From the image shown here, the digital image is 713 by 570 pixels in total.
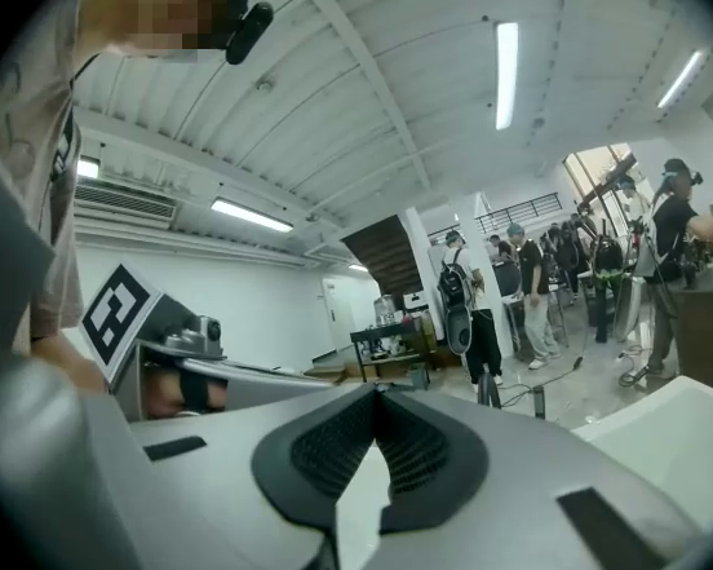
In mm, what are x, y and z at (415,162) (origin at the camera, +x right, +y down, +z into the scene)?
(702, -1524, 2104)

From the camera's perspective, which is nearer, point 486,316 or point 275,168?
point 486,316

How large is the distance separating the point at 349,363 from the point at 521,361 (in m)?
2.670

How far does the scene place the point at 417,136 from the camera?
1.867m

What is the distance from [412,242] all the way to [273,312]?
2.957 meters

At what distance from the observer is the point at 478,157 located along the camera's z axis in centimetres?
224.3

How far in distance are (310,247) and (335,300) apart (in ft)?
5.936

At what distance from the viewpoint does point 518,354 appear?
194.2cm

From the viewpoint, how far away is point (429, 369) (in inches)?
104.24

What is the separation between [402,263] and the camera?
4.328 m

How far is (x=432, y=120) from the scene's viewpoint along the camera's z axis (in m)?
1.647

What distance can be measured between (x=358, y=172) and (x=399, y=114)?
41.16 inches

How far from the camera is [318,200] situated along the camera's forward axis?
2.819 metres

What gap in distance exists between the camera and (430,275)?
3.349 metres

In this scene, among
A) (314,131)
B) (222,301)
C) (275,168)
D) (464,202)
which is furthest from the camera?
(222,301)

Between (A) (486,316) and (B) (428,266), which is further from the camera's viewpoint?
(B) (428,266)

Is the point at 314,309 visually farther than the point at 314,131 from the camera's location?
Yes

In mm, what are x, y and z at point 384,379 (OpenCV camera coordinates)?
(435, 1543, 2972)

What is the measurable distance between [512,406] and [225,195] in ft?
12.380

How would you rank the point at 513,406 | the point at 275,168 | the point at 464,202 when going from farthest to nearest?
the point at 464,202 → the point at 275,168 → the point at 513,406

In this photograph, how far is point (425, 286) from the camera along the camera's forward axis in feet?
9.961

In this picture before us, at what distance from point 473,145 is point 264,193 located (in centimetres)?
277.0

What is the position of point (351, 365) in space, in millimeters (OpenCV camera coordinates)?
(-94, 1416, 3308)
